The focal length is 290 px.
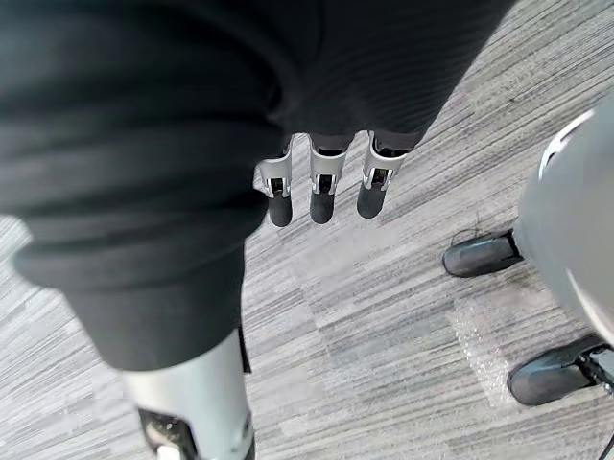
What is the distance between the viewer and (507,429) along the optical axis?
0.49 metres

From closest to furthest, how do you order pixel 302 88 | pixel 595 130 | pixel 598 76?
pixel 302 88 → pixel 595 130 → pixel 598 76

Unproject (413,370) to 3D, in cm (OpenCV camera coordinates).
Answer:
(21.5, 24.4, 55.3)

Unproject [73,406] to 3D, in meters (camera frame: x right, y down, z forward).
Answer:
(-0.759, 0.552, 0.966)

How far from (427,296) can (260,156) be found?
1.825 feet

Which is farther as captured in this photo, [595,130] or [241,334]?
[595,130]

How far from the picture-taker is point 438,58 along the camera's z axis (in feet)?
0.23

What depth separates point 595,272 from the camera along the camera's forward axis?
162 millimetres

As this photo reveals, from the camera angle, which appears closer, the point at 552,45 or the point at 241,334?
the point at 241,334

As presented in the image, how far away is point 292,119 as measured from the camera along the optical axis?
0.08 m

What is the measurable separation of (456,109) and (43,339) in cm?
146.7

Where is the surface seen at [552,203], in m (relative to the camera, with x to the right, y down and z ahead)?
(0.156, -0.024, 0.179)

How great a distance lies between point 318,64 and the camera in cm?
6.8

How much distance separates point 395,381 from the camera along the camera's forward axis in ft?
1.85

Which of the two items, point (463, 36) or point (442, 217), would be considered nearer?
point (463, 36)

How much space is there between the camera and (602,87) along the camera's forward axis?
0.46 m

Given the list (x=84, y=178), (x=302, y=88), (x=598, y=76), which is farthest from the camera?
(x=598, y=76)

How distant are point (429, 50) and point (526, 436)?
0.65 meters

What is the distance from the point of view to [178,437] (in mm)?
70

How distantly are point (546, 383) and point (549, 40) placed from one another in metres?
0.57

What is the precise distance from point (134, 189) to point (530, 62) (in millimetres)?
688

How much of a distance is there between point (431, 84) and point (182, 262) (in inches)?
3.14

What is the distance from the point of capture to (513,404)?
19.18 inches
